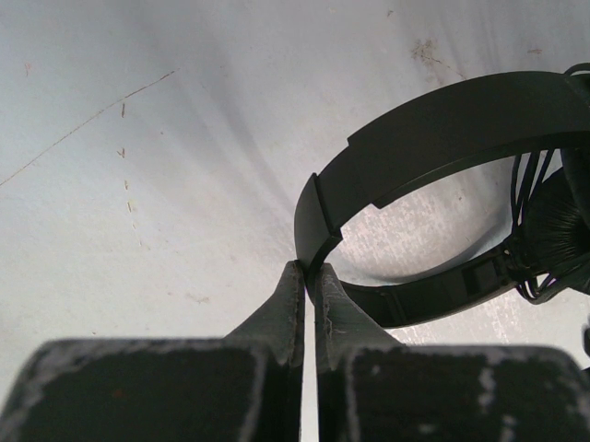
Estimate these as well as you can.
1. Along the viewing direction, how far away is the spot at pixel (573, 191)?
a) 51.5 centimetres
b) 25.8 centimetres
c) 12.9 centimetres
c
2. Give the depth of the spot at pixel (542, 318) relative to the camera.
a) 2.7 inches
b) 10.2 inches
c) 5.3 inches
b
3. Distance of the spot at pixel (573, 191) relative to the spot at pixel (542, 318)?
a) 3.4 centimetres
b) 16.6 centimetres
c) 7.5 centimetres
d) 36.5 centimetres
b
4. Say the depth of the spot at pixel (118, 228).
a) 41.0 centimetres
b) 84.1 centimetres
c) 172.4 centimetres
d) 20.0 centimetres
d
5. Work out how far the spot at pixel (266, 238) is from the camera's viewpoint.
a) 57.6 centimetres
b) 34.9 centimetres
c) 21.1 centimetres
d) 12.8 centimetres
c
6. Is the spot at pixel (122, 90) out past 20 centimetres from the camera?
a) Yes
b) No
b
